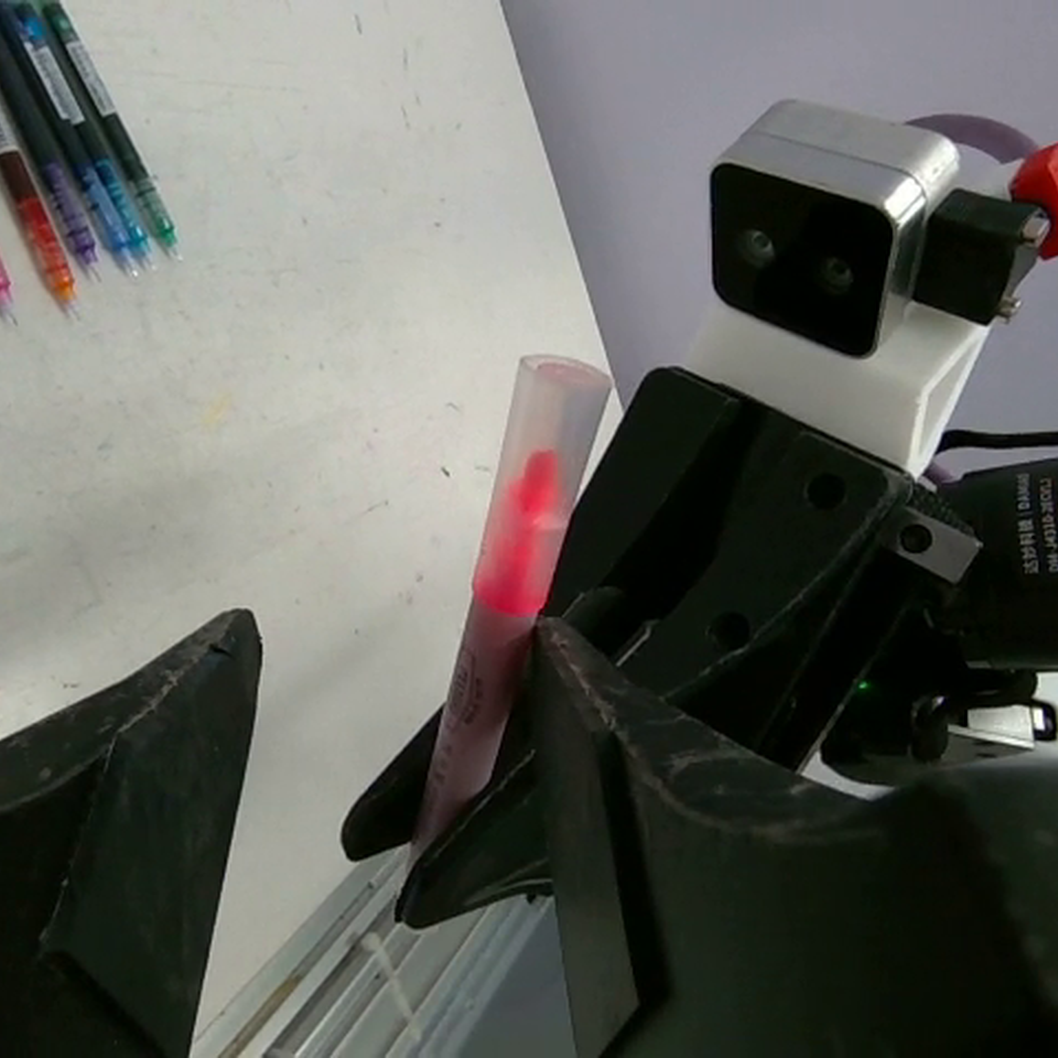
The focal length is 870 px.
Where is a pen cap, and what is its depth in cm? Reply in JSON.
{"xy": [558, 397], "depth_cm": 11.8}
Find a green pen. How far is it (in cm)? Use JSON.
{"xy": [98, 100], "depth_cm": 36.3}
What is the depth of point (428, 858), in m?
0.154
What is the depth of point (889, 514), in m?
0.168
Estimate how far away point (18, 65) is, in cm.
33.7
